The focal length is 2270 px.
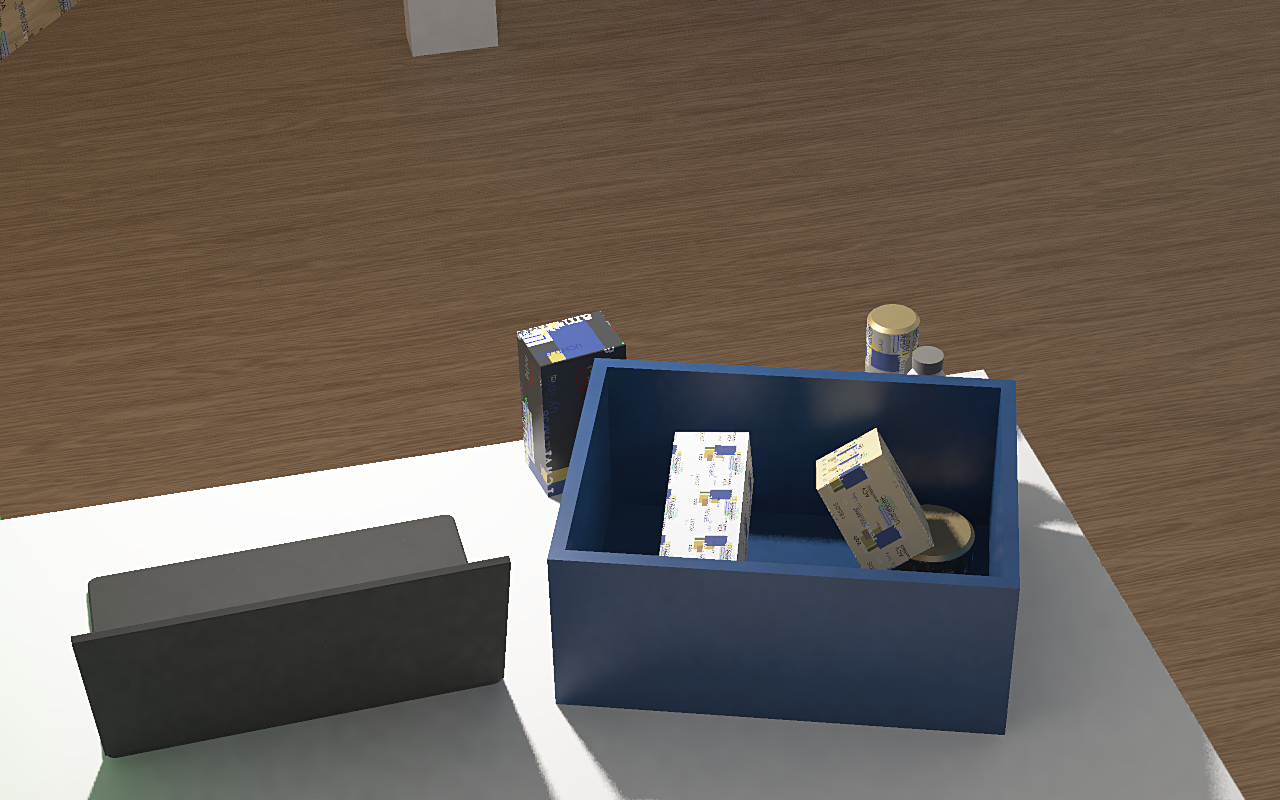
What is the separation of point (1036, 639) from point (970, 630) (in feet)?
0.62

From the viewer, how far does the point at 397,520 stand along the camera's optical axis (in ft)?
7.41

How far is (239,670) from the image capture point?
6.288 ft

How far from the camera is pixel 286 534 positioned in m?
2.24

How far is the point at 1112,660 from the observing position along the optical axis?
6.801 ft

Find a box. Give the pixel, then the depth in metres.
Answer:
[873, 503], 1.996 metres

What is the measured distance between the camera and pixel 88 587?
2.17 m

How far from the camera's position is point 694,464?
2.08m

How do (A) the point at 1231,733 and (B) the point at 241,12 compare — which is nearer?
(A) the point at 1231,733

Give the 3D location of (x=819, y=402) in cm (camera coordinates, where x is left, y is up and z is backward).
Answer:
(-17.1, -0.2, -216.4)

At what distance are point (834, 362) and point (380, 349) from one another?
788 millimetres

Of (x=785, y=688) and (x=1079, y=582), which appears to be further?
(x=1079, y=582)

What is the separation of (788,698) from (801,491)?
28.6 cm

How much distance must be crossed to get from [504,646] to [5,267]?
2.47 metres

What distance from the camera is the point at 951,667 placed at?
1.96 metres

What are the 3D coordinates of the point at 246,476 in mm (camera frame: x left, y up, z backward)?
(636, -124, -3674)

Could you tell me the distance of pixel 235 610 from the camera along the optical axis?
6.012 ft

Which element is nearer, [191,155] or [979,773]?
[979,773]
